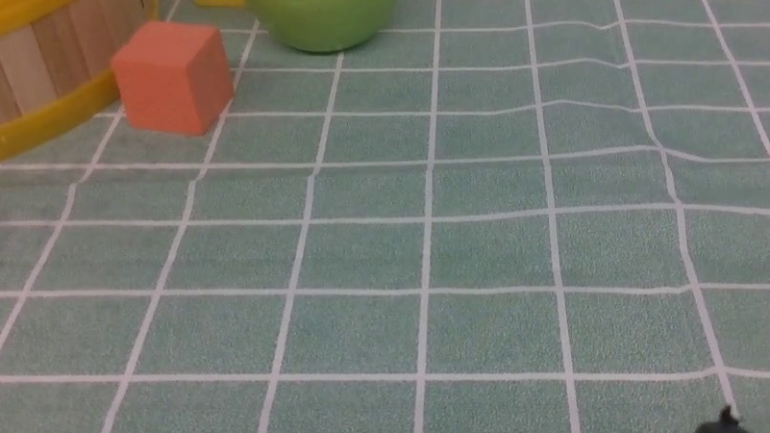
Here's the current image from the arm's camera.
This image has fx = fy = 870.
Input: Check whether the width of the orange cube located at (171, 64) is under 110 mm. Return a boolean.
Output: true
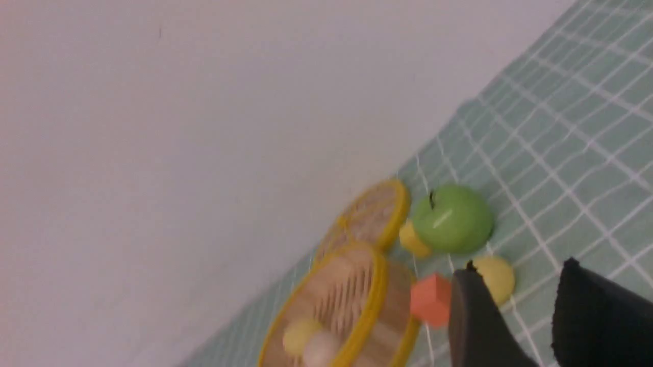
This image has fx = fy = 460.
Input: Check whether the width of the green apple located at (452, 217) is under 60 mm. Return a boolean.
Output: false
